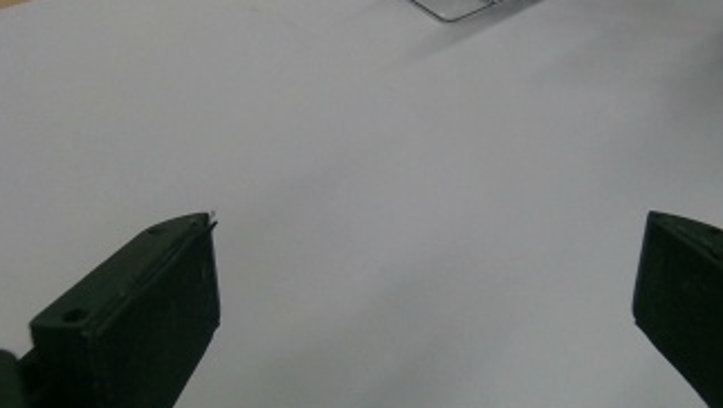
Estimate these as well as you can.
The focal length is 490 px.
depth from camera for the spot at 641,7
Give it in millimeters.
Around 338 millimeters.
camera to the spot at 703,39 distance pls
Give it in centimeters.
Around 31.4 centimeters.
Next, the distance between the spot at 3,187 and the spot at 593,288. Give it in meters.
Around 0.268 meters.
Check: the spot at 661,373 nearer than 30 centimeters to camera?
Yes.
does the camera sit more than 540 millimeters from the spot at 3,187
No.
